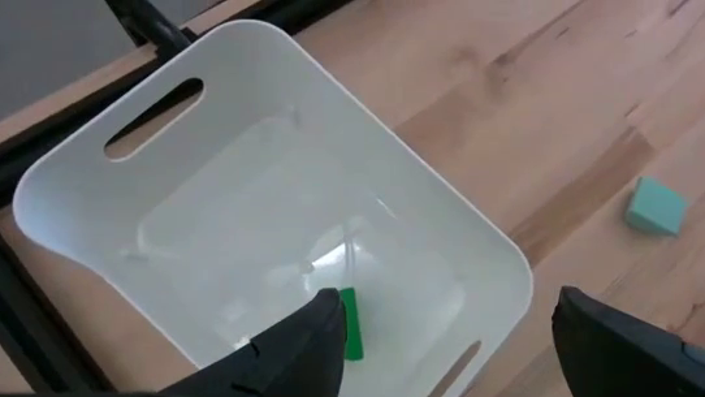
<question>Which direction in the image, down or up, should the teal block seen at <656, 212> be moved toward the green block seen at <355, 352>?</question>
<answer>down</answer>
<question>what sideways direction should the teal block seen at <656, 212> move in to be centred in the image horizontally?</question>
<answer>left</answer>
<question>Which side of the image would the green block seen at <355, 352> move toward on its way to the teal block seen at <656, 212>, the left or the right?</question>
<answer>right</answer>
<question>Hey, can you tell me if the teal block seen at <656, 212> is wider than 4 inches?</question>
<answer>no</answer>
